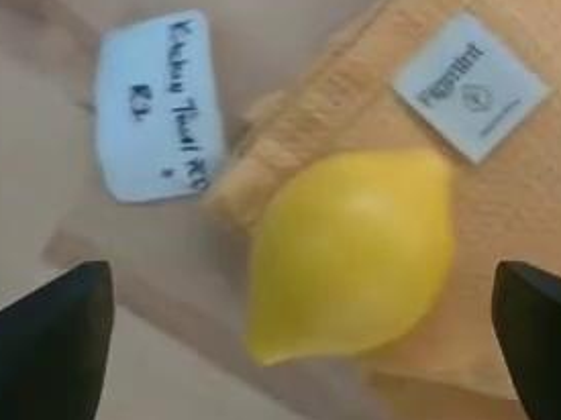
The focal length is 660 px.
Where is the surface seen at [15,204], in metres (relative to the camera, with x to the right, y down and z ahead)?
(-0.077, -0.002, 0.189)

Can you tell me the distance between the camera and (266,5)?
0.177 meters

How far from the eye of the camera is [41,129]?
186 mm

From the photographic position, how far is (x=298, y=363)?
0.611 ft

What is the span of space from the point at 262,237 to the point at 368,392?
61 mm

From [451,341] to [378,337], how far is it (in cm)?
3.4

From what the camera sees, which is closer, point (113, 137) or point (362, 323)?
point (362, 323)

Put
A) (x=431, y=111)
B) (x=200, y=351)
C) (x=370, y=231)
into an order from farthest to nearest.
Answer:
(x=200, y=351) → (x=431, y=111) → (x=370, y=231)

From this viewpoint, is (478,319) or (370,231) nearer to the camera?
(370,231)

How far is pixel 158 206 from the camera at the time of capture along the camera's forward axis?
18.5cm

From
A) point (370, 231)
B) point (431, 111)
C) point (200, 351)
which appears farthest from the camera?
point (200, 351)

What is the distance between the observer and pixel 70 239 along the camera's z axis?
0.188m

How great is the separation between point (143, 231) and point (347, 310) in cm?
6.8

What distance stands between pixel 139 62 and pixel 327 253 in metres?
0.074

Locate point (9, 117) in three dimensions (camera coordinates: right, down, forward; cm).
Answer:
(-7.8, -2.7, 18.6)

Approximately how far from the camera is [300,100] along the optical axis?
166 mm

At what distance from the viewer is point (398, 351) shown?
0.577 feet

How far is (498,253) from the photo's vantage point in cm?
17.3

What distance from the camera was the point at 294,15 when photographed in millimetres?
177

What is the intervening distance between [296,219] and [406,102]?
0.148 ft

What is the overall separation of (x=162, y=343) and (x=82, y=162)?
0.184 feet

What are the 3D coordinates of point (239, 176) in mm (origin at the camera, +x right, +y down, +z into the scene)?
(-10, -9, 169)

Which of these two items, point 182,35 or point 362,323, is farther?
point 182,35
